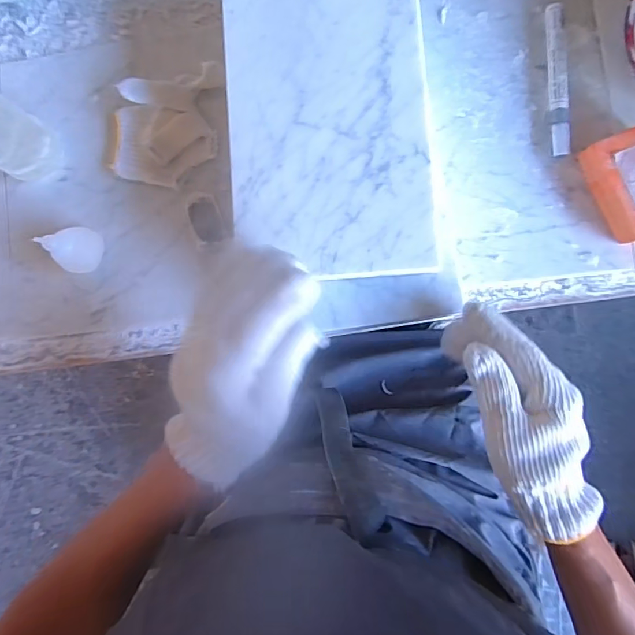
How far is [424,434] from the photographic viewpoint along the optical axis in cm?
51.8

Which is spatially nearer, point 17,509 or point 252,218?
point 252,218

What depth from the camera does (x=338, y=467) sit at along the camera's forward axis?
43.4cm

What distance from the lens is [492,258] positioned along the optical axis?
0.442 meters

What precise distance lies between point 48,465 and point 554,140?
1.432 m

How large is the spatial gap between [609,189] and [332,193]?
261 mm

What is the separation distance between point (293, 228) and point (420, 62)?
162 mm

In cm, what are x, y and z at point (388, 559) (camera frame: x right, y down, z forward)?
(3.9, 13.6, 27.9)

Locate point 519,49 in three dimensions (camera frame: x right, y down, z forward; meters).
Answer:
(0.194, -0.262, 0.441)

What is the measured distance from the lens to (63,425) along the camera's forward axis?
127.8 centimetres

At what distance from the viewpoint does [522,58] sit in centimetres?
44.1

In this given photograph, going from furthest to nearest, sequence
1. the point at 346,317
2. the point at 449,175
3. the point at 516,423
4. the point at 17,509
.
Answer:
the point at 17,509
the point at 449,175
the point at 346,317
the point at 516,423

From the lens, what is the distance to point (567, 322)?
124.3 centimetres

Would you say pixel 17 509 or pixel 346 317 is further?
pixel 17 509

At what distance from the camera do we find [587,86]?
1.448 feet

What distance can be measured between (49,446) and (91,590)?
1.146 metres

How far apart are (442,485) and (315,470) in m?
0.138

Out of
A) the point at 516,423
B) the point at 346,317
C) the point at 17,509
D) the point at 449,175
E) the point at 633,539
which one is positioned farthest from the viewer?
the point at 17,509

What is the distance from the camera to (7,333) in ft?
1.528

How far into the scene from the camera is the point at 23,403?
50.51 inches

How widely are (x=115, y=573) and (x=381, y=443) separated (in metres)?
0.287

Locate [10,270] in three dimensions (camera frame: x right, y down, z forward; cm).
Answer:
(-32.8, -5.2, 45.5)
